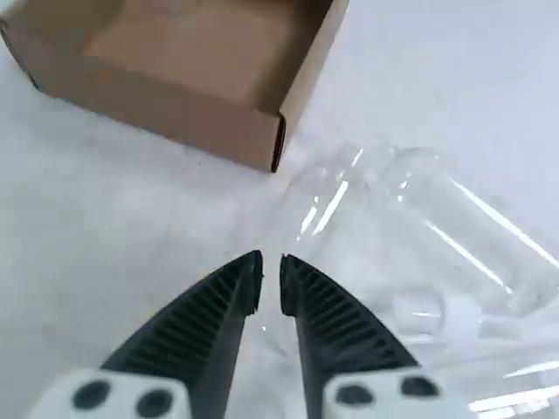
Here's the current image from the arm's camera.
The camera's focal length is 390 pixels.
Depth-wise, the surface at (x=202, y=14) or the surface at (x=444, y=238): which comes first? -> the surface at (x=444, y=238)
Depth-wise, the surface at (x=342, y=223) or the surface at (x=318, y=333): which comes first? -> the surface at (x=318, y=333)
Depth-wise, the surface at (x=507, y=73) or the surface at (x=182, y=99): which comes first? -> the surface at (x=182, y=99)
